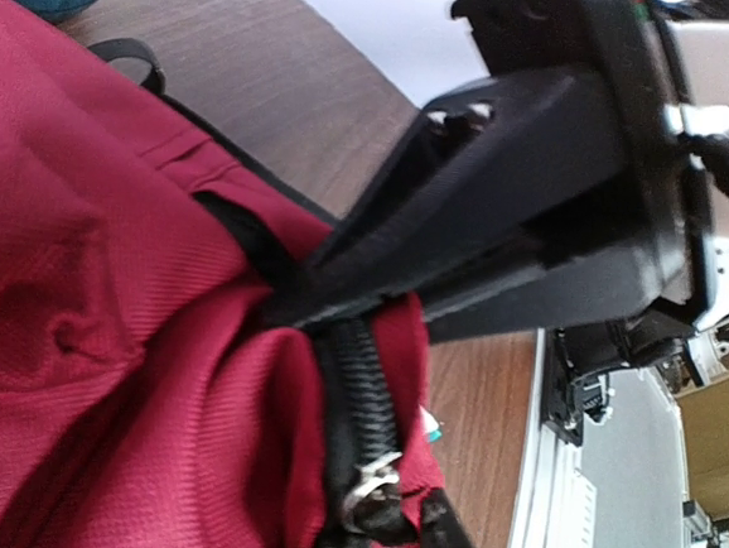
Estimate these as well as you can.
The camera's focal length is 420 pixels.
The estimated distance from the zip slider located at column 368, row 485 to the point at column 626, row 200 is 7.2 centimetres.
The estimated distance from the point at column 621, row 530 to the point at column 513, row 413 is 23.0 centimetres.
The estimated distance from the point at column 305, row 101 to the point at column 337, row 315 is 28.8 centimetres.
